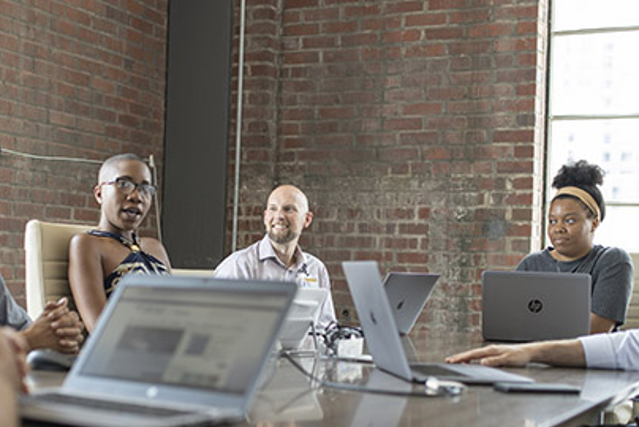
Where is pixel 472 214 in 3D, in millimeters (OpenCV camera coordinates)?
(841, 4, 5361)

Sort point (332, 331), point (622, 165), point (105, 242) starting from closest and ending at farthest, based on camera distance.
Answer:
point (332, 331)
point (105, 242)
point (622, 165)

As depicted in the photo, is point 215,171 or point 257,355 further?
point 215,171

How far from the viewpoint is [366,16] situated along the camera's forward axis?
5.69 meters

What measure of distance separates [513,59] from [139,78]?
217cm

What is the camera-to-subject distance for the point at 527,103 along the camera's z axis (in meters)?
5.25

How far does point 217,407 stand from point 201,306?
0.61ft

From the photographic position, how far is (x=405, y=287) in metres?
3.44

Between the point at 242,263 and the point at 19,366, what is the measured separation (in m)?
2.59

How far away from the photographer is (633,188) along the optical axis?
518 cm

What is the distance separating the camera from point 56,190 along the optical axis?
16.8ft

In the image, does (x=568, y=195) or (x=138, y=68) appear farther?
(x=138, y=68)

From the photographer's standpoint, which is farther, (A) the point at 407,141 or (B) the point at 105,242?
(A) the point at 407,141

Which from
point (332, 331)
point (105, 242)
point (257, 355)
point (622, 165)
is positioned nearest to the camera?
point (257, 355)

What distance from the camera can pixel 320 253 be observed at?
18.8ft

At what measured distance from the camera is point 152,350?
1.62m

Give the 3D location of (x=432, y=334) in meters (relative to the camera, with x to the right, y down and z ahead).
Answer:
(0.45, 0.48, 3.88)

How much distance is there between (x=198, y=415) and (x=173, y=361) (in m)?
0.16

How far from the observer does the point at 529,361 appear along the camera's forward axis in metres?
2.75

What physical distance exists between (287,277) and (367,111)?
1.71 metres

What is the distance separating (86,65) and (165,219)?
1.07m

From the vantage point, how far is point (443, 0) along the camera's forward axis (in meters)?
5.49

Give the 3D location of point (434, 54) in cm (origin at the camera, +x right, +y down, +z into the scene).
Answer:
(65, -90, 550)
